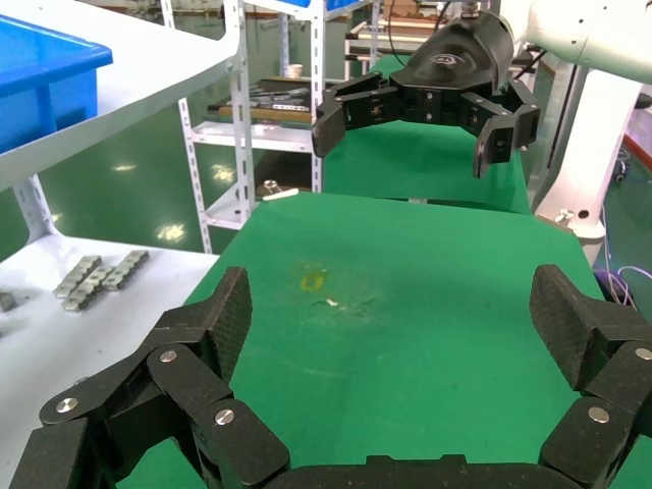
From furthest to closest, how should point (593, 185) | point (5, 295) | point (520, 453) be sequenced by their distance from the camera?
point (593, 185)
point (5, 295)
point (520, 453)

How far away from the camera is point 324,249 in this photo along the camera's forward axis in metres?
0.732

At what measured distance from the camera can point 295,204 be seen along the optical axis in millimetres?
870

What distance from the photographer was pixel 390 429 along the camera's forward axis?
444mm

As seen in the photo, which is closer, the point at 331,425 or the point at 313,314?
the point at 331,425

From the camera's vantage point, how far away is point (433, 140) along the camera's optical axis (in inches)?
49.27

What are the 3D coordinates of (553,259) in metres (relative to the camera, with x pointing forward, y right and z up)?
(0.716, 0.383, -0.025)

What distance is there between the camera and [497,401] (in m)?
0.474

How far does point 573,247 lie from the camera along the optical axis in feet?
2.450

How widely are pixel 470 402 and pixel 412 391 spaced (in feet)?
0.211

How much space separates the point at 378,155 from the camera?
51.49 inches

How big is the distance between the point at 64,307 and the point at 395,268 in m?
0.551

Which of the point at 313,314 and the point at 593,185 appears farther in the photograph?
the point at 593,185

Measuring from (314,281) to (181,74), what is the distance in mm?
324

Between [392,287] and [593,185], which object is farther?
[593,185]

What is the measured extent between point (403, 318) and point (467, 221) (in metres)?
0.320

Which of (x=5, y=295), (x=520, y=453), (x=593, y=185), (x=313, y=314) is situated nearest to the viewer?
(x=520, y=453)

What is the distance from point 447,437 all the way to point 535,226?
518 mm

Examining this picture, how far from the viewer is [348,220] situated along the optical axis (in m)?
0.816

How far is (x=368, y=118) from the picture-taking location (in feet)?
1.112

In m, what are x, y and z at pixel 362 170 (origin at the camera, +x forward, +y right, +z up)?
(1.342, 0.112, 0.223)

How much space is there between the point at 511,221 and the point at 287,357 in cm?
53.1

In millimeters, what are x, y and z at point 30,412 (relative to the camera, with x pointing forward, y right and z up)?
(594, -379, -216)
